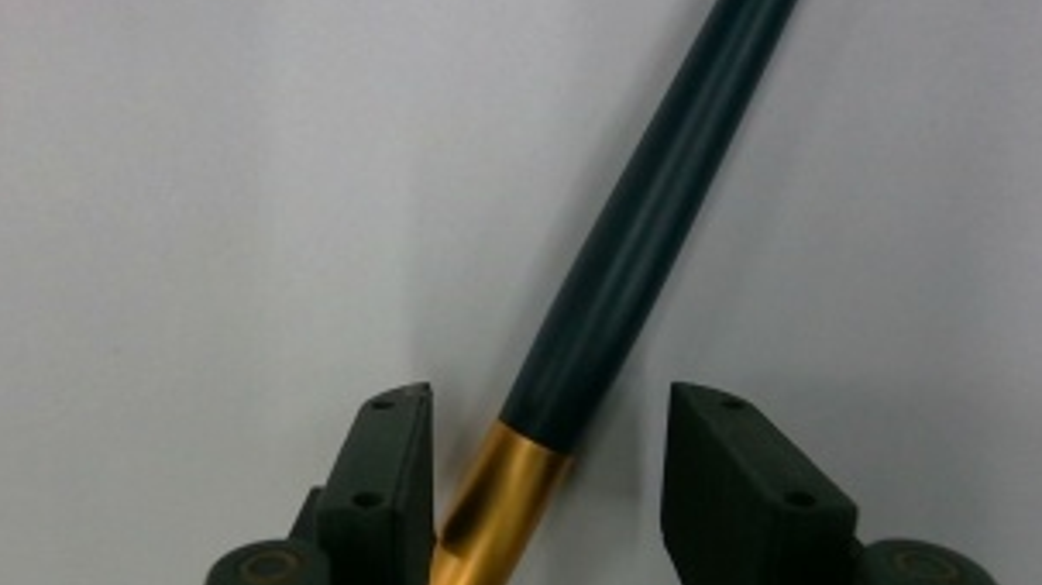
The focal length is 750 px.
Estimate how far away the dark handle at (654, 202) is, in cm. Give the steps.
Real span ≈ 1.2 cm
Opposite edges: (617, 184), (694, 222)
Span in pixels = √((694 - 617)² + (222 - 184)²) = 86 px
Depth = focal length · real span / span in pixels = 750 · 1.2 / 86 = 10.5 cm
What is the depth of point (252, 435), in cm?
11.6
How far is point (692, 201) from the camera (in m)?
0.100
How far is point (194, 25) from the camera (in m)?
0.104
